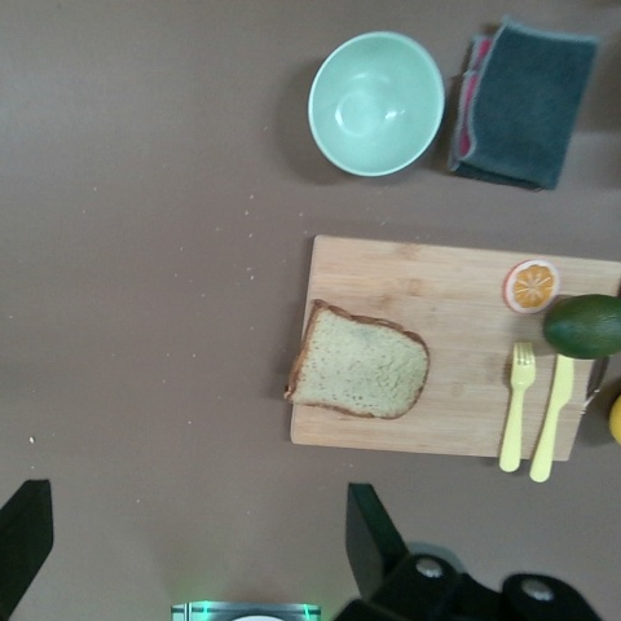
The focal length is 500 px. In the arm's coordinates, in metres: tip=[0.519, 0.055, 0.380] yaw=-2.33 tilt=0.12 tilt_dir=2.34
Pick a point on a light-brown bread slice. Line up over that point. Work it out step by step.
Light-brown bread slice: at (359, 365)
Where the gripper would land: (225, 282)
Gap right in the picture: about 0.141 m
Gap up in the picture: about -0.085 m
Picture right, in the arm's axes = (cos(yaw), sin(yaw)) = (cos(-2.33), sin(-2.33)) = (-0.688, -0.725)
Picture up, in the arm's axes = (-sin(yaw), cos(yaw)) = (0.725, -0.688)
Move = gap right * picture right + gap up * picture up = 0.141 * (-0.688, -0.725) + (-0.085) * (0.725, -0.688) = (-0.159, -0.044) m
New position = tip + move = (0.519, 0.055) + (-0.159, -0.044) = (0.360, 0.011) m
Length of the move = sqrt((-0.159)^2 + (-0.044)^2) = 0.165 m
Lined up already (within 0.02 m)? 0.165 >= 0.02, so no
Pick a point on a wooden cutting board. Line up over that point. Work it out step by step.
Wooden cutting board: at (439, 291)
Where the gripper would land: (225, 282)
Gap right in the picture: about 0.227 m
Gap up in the picture: about -0.008 m
Picture right, in the arm's axes = (cos(yaw), sin(yaw)) = (cos(-2.33), sin(-2.33)) = (-0.688, -0.725)
Picture up, in the arm's axes = (-sin(yaw), cos(yaw)) = (0.725, -0.688)
Move = gap right * picture right + gap up * picture up = 0.227 * (-0.688, -0.725) + (-0.008) * (0.725, -0.688) = (-0.162, -0.159) m
New position = tip + move = (0.519, 0.055) + (-0.162, -0.159) = (0.357, -0.104) m
Length of the move = sqrt((-0.162)^2 + (-0.159)^2) = 0.227 m
Lined up already (within 0.02 m)? 0.227 >= 0.02, so no
